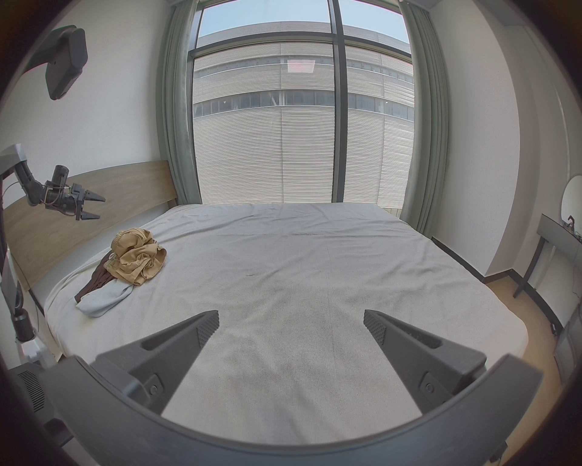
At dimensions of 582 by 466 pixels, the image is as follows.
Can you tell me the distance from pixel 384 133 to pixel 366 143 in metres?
0.216

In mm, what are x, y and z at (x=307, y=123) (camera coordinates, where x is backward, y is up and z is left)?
(-1247, 1004, -155)

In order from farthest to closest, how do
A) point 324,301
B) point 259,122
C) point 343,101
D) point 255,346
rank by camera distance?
1. point 259,122
2. point 343,101
3. point 324,301
4. point 255,346

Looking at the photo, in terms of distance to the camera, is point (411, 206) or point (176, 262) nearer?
point (176, 262)

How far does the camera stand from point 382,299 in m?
0.377

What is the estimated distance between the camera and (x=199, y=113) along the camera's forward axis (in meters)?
1.178

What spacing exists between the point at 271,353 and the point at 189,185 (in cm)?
157.4

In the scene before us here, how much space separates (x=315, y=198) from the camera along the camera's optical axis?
5.004 ft

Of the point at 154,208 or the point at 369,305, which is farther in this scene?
the point at 154,208

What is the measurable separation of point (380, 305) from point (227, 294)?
0.428 meters

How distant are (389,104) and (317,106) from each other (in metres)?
0.698

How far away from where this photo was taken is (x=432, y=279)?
0.423 m

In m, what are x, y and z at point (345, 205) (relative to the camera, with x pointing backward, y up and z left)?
(-1.290, 0.241, -0.467)

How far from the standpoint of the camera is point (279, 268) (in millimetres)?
531

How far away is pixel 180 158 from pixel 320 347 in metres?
1.679

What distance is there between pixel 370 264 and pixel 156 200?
5.344 ft

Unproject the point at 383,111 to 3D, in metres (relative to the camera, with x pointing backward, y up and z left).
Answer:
(-1.077, 1.120, -0.858)

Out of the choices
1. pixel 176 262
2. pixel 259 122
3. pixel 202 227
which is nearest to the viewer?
pixel 176 262

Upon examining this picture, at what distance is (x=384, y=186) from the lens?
4.444ft

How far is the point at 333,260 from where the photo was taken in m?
0.571

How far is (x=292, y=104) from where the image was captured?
117.8cm

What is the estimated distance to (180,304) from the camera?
376mm

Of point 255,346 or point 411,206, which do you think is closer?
point 255,346
